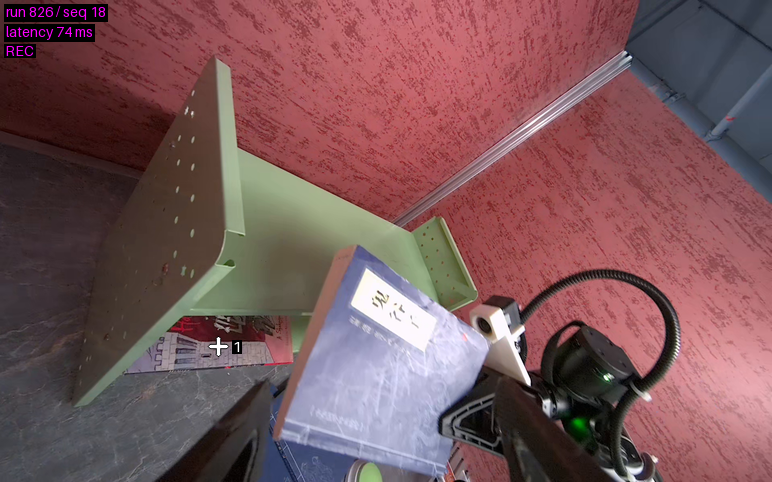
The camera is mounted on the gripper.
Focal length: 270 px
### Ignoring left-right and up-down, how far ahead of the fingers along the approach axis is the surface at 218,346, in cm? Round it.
19 centimeters from the fingertips.

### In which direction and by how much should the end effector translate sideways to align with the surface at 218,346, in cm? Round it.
I'd say 21 centimeters left.

